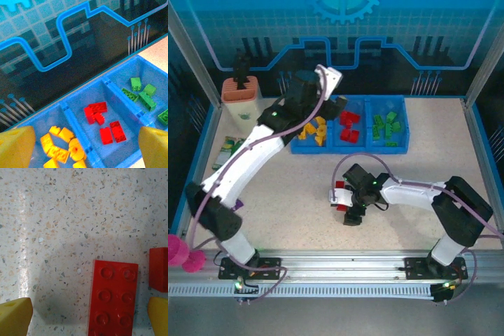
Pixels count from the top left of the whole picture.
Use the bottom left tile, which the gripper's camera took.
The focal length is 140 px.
- lateral correction for the flat red two-by-four brick at (x=113, y=299): right
- the flat red two-by-four brick at (x=113, y=299) observed depth (millimetres): 97
